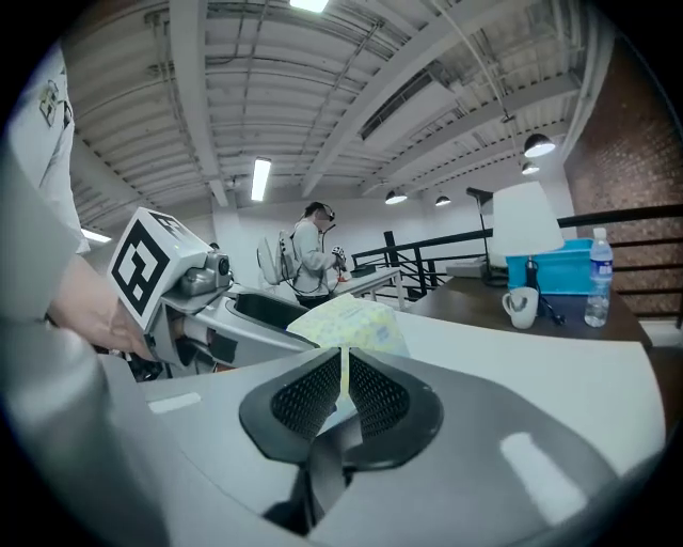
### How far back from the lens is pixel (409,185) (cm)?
470.1

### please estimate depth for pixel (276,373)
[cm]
6.9

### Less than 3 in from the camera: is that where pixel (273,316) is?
No.

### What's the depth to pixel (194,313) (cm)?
8.8

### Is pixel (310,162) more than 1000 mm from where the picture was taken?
Yes.

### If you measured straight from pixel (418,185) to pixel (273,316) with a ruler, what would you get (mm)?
5717

